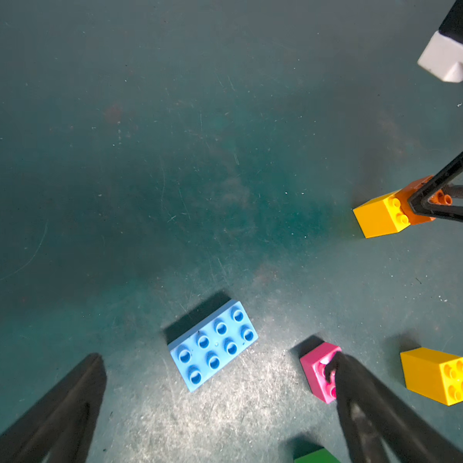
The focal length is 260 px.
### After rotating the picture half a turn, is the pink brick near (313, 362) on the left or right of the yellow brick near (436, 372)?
right

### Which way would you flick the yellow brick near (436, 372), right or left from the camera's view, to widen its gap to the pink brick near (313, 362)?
right

